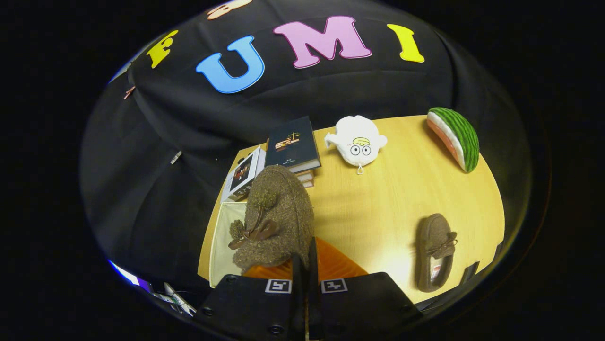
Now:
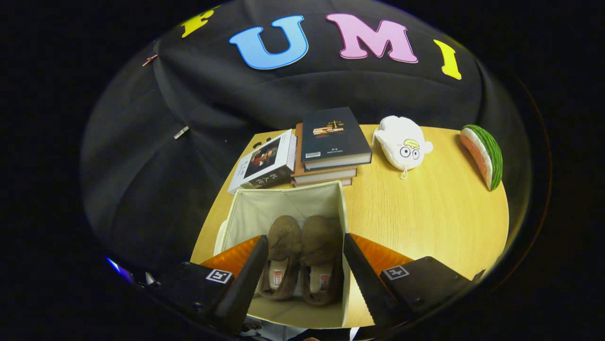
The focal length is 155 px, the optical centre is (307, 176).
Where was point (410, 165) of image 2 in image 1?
[362, 161]
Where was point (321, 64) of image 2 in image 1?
[280, 78]
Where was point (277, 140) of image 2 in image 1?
[250, 156]
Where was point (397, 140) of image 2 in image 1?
[347, 140]
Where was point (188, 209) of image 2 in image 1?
[193, 223]
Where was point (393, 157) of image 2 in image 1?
[345, 156]
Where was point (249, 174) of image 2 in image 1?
[233, 187]
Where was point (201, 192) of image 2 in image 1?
[202, 207]
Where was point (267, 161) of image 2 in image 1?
[243, 175]
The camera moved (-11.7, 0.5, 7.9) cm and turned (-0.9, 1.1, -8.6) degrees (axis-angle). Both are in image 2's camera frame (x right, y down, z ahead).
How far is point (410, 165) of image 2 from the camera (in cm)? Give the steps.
In image 1: (362, 161)
Lens distortion: too large to triangulate
Depth ≈ 36.3 cm
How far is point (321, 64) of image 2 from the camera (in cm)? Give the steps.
In image 1: (280, 78)
Lens distortion: too large to triangulate
Depth ≈ 47.1 cm
